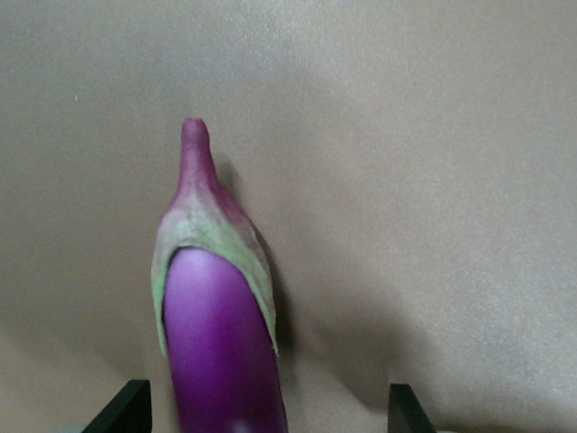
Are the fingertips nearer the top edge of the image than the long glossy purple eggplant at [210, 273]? No.
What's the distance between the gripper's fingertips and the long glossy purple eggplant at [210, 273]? Distance is 78 millimetres.
